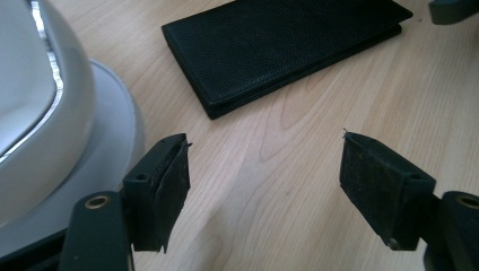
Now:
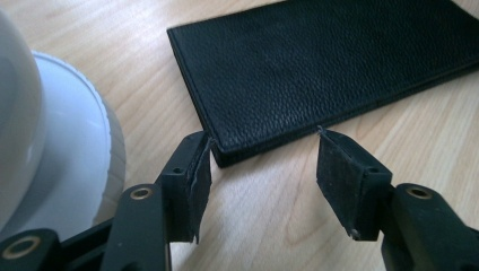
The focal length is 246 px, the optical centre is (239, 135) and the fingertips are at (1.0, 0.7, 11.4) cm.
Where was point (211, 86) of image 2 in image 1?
[199, 63]
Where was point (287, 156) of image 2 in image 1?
[257, 108]
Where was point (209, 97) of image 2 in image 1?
[198, 70]
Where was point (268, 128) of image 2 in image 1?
[240, 86]
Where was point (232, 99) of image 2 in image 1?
[214, 70]
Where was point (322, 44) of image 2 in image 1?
[276, 27]
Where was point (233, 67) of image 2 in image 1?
[212, 49]
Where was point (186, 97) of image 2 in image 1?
[181, 75]
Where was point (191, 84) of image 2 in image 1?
[184, 63]
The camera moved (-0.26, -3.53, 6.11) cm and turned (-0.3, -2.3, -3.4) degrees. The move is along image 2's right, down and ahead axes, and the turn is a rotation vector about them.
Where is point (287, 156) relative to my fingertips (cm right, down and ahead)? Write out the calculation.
Same point in image 1: (257, 108)
Lens distortion: small
Without the rotation = (257, 108) rotated by (0.3, 2.3, 3.4) degrees = (269, 108)
Parallax in y = 108 − 156 = -48 px
Pixels from centre = 108 − 135 = -27 px
Depth = (focal length × move down − pixels from centre × move ahead) / parallax = (246 × (-3.53) − (-27) × 6.11) / (-48) = (-868.38 − (-164.97)) / (-48) = -703.41 / (-48) = 14.7 cm
Right of the camera = (x − centre x) × depth / focal length = (287 − 239) × 14.7 / 246 = 2.9 cm
Down from the camera = (y − centre y) × depth / focal length = (156 − 135) × 14.7 / 246 = 1.3 cm
From the fingertips = (right, down, depth) − fingertips = (2.9, 1.3, 14.7) − (1.0, 0.7, 11.4) = (1.9, 0.6, 3.3) cm
If I closed now, would that point be between the fingertips? no
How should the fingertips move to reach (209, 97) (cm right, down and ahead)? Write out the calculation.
Same point in image 1: (198, 70)
Lens distortion: small
Without the rotation = (198, 70) rotated by (0.3, 2.3, 3.4) degrees = (212, 67)
Parallax in y = 67 − 97 = -30 px
Pixels from centre = 67 − 135 = -68 px
Depth = (focal length × move down − pixels from centre × move ahead) / parallax = (246 × (-3.53) − (-68) × 6.11) / (-30) = (-868.38 − (-415.48)) / (-30) = -452.9 / (-30) = 15.1 cm
Right of the camera = (x − centre x) × depth / focal length = (209 − 239) × 15.1 / 246 = -1.8 cm
Down from the camera = (y − centre y) × depth / focal length = (97 − 135) × 15.1 / 246 = -2.3 cm
From the fingertips = (right, down, depth) − fingertips = (-1.8, -2.3, 15.1) − (1.0, 0.7, 11.4) = (-2.8, -3.0, 3.7) cm
If I closed now, would that point be between the fingertips? no
